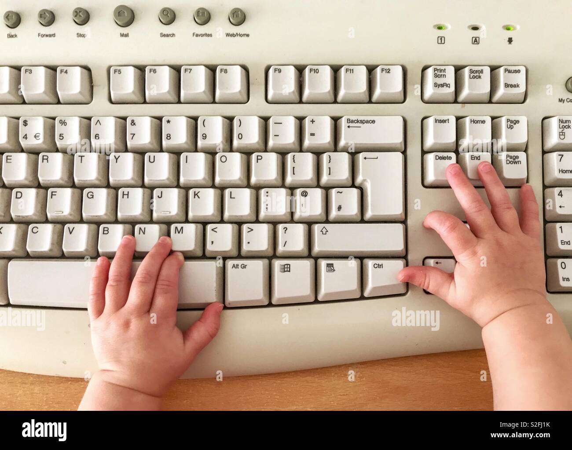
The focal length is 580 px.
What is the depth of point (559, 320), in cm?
30.2
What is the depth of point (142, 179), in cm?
32.0
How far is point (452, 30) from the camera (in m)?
0.320
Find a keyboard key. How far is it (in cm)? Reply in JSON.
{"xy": [357, 239], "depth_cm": 31.4}
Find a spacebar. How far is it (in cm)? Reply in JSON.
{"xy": [78, 278], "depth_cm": 31.4}
